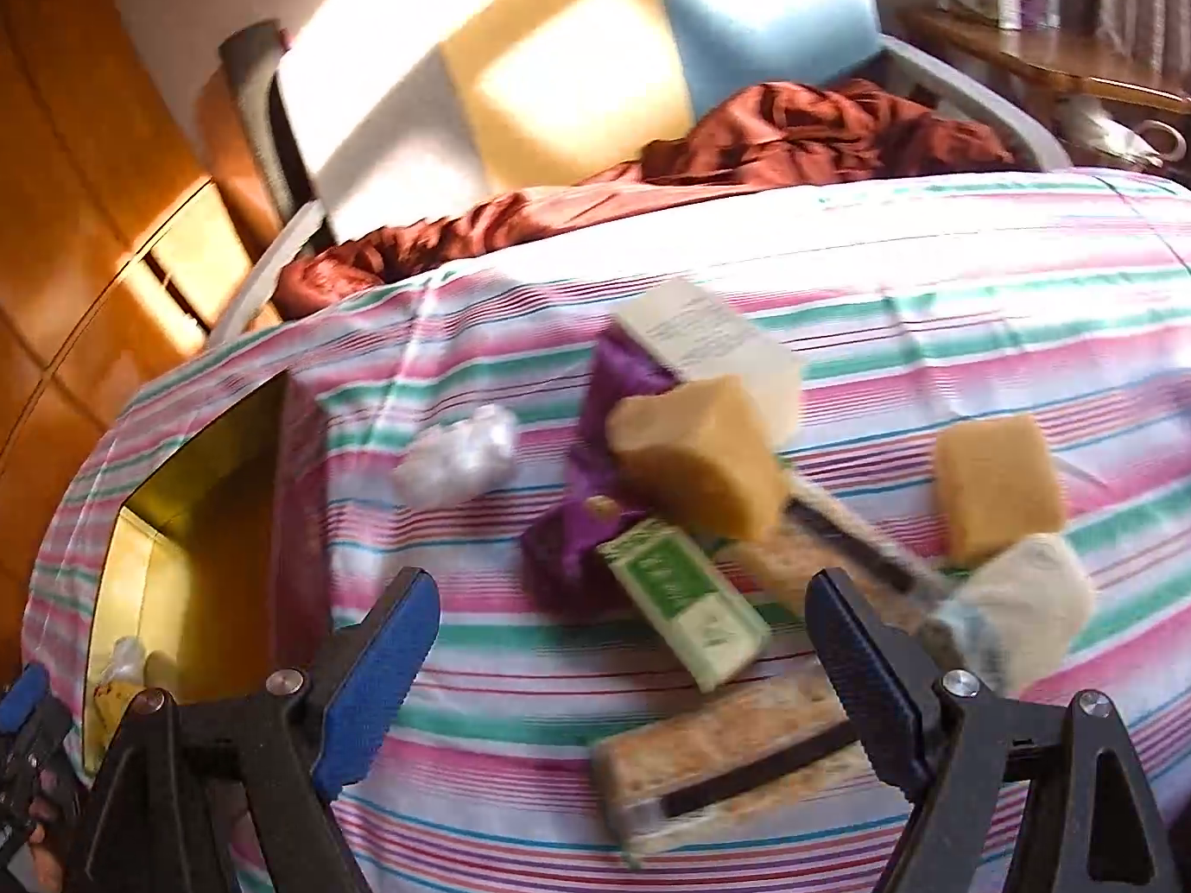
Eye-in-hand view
### In this photo, with respect to the plastic wad, does the white roll appear left or right?
right

### Is the green box near (685, 598) too wide for the robot's fingers, which open to 0.02 m?
yep

### Which side of the cracker pack is the plastic wad on in the image, left or right?
left

